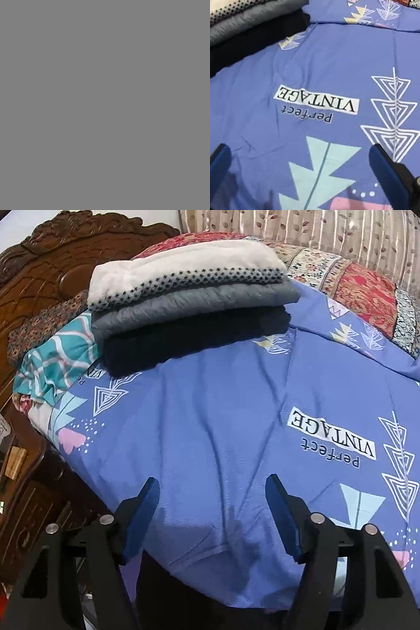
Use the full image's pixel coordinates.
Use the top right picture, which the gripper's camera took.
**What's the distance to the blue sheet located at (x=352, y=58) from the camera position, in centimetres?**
39 centimetres

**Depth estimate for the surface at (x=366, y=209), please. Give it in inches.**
7 inches

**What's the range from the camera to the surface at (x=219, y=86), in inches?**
17 inches

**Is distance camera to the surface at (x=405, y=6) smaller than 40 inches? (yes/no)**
yes

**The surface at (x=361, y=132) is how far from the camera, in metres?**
0.27 metres

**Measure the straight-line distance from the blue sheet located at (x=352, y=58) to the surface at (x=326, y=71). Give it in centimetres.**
8 centimetres

